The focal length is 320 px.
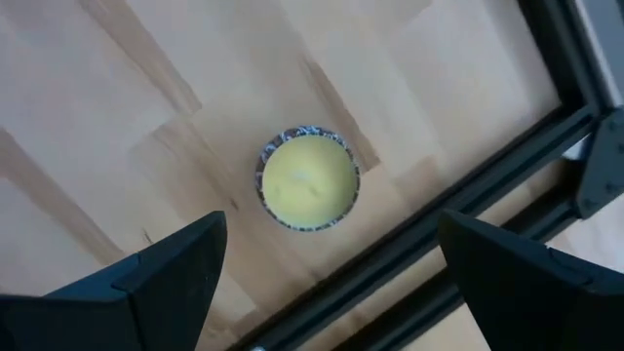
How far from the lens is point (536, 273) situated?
68 millimetres

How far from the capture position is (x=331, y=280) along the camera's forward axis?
0.753ft

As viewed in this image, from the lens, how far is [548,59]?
226 mm

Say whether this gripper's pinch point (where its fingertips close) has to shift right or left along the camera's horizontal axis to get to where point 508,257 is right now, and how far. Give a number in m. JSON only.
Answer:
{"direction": "right", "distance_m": 0.037}

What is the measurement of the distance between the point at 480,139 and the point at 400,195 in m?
0.072

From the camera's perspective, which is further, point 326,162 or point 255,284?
point 255,284

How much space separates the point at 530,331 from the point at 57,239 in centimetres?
24.7

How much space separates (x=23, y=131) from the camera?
0.185 metres

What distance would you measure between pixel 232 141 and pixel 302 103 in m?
0.052

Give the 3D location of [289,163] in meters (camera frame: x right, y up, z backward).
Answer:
(-0.012, 0.007, -0.179)

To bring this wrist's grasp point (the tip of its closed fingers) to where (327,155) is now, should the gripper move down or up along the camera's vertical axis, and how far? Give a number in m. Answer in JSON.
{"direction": "up", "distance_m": 0.030}

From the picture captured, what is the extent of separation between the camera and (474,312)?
0.294 ft

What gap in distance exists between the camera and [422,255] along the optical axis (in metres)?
0.221

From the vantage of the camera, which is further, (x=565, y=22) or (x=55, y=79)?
(x=565, y=22)

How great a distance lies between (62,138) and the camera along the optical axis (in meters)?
0.189

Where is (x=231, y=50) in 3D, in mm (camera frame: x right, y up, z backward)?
(-48, 77, -194)

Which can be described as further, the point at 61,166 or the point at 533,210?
the point at 533,210

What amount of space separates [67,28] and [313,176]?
0.533 ft

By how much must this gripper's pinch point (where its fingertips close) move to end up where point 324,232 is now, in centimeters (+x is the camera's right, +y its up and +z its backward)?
(-0.1, -2.2, -11.9)

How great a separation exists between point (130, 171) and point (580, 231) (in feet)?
1.115

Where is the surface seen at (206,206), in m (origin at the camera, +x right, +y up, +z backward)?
(-0.069, -0.021, -0.211)

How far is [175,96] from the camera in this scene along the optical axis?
0.638 feet

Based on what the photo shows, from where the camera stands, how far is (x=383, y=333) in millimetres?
234

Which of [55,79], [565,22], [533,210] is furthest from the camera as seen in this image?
[533,210]

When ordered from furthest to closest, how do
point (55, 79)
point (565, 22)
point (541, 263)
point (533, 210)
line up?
point (533, 210) > point (565, 22) > point (55, 79) > point (541, 263)

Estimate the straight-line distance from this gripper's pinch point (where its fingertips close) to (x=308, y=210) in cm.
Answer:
8.2

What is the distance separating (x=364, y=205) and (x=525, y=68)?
0.504ft
